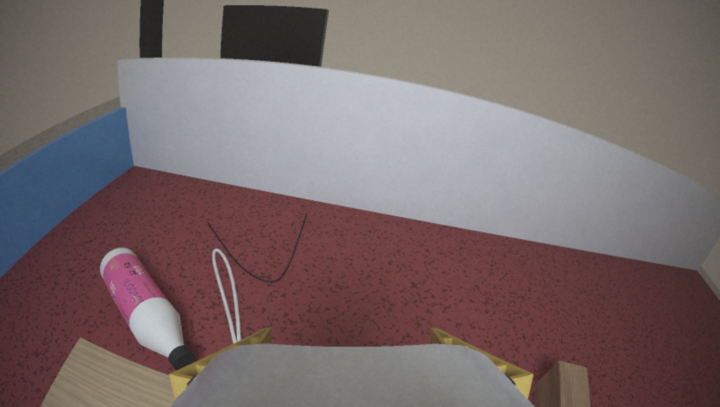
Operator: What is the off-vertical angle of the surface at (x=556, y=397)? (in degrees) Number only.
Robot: 1
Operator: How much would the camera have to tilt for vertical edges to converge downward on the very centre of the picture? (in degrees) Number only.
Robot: 59
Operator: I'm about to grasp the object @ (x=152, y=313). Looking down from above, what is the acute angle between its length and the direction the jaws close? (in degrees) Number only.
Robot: 36
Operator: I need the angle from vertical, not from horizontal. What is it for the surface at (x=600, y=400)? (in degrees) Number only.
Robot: 90
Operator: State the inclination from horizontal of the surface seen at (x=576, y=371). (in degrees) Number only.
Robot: 0
